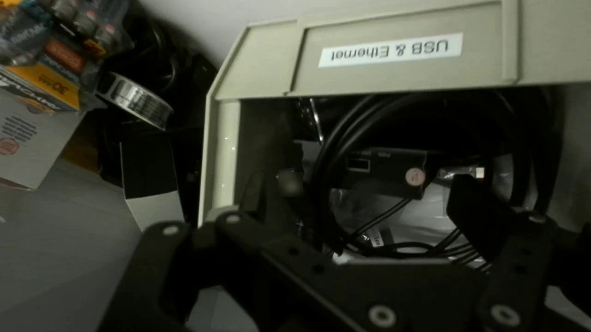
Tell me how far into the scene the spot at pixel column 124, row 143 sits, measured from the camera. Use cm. 32.8 cm
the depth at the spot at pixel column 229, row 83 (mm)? 201 mm
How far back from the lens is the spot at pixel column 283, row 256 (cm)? 8.8 cm
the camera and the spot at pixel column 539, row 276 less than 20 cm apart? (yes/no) Yes
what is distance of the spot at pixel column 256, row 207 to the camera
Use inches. 5.0 in
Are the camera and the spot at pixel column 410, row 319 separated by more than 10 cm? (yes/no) No
